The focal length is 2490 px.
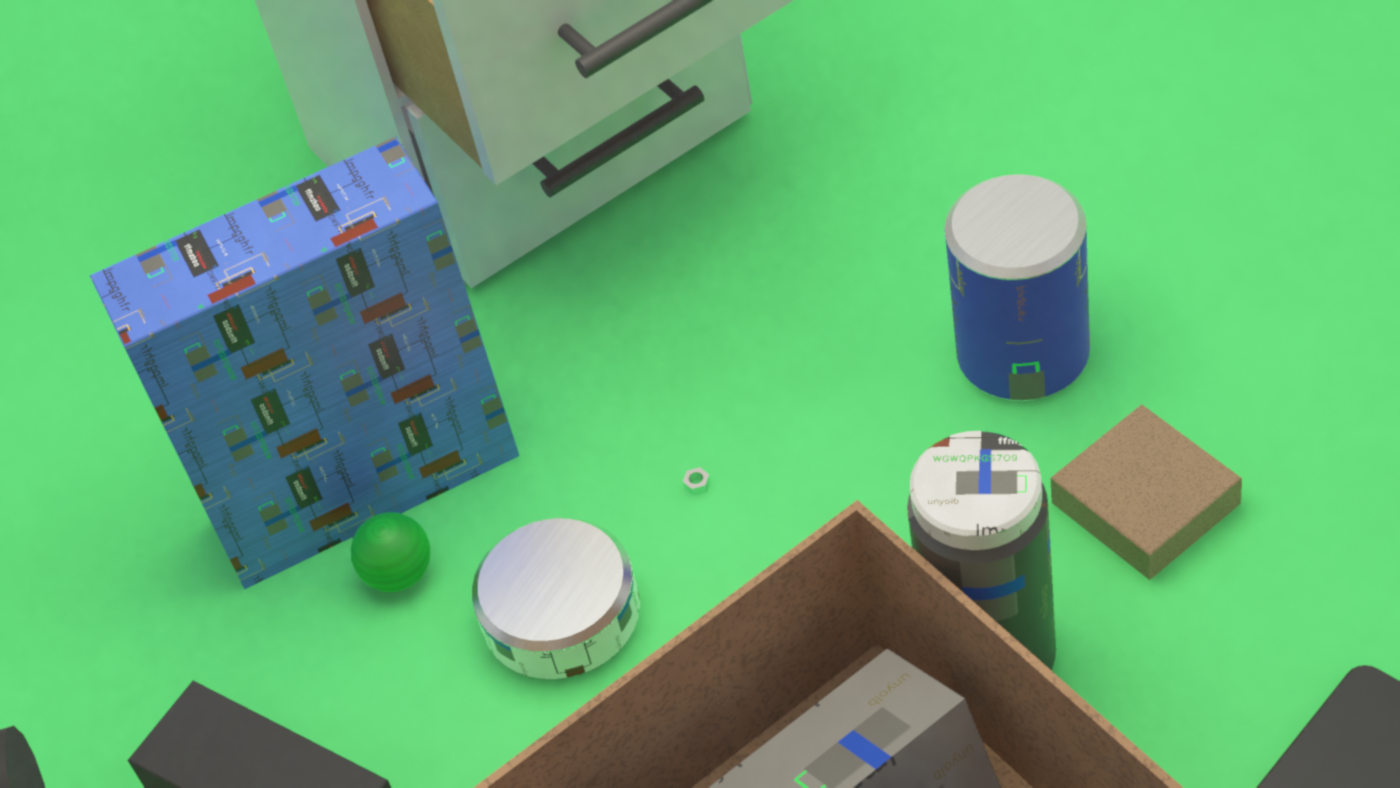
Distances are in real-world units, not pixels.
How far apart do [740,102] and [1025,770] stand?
494mm

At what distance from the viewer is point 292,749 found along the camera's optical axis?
4.055 ft

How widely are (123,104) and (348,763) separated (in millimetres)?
585

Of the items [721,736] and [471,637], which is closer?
[721,736]

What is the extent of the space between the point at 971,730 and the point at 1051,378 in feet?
0.852

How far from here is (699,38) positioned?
133.7 centimetres

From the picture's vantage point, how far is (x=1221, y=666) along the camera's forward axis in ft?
4.100

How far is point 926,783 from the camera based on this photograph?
116.1 centimetres

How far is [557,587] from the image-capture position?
1.294 metres

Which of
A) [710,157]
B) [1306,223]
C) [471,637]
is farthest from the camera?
[710,157]

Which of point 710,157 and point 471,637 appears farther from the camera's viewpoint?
point 710,157

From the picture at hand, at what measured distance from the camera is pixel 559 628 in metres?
1.278

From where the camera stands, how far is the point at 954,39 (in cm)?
155.9

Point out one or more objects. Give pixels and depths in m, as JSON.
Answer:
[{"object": "jar", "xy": [988, 531], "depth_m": 1.139}, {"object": "nut", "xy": [695, 476], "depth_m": 1.368}]

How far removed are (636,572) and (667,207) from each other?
0.267 meters

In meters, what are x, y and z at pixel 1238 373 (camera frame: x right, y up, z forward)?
(0.294, 0.011, 1.363)

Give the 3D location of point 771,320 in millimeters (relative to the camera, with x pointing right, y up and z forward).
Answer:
(41, 42, 1435)

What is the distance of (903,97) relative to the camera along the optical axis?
1533 millimetres
